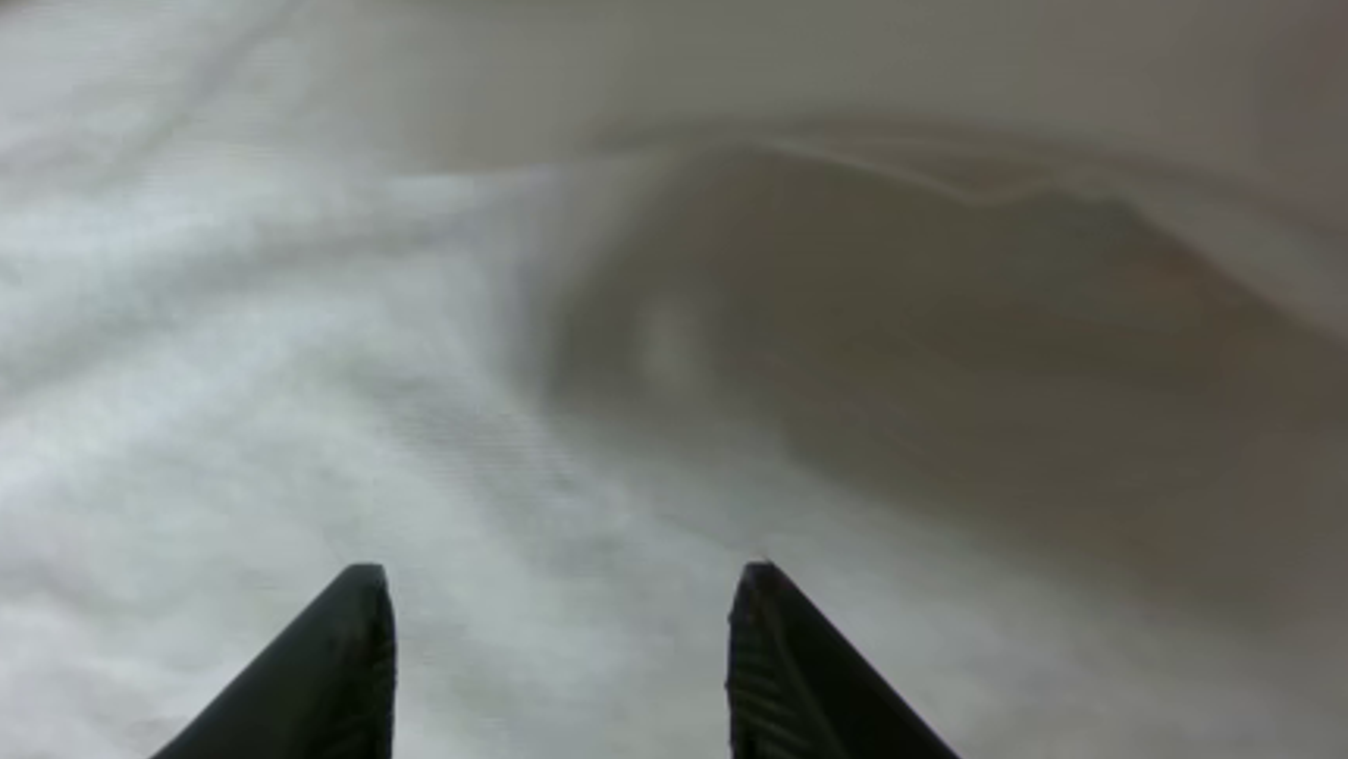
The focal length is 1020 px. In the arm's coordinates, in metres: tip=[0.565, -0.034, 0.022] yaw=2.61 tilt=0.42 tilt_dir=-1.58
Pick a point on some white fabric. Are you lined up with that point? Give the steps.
White fabric: pixel (954, 249)
Going straight down, the gripper lands at: (615, 544)
Offset right in the picture ≈ 0.037 m
Offset up in the picture ≈ 0.037 m
Picture right, in the arm's axes = (cos(yaw), sin(yaw)) = (cos(2.61), sin(2.61)) = (-0.862, 0.507)
Picture up, in the arm's axes = (-sin(yaw), cos(yaw)) = (-0.507, -0.862)
Move = offset right × picture right + offset up × picture up = 0.037 × (-0.862, 0.507) + 0.037 × (-0.507, -0.862) = (-0.051, -0.013) m
Goal = tip + move = (0.565, -0.034) + (-0.051, -0.013) = (0.514, -0.047) m
Distance to move = √((-0.051)² + (-0.013)²) = 0.053 m
Lined up (within 0.02 m)? 0.053 ≥ 0.02, so no
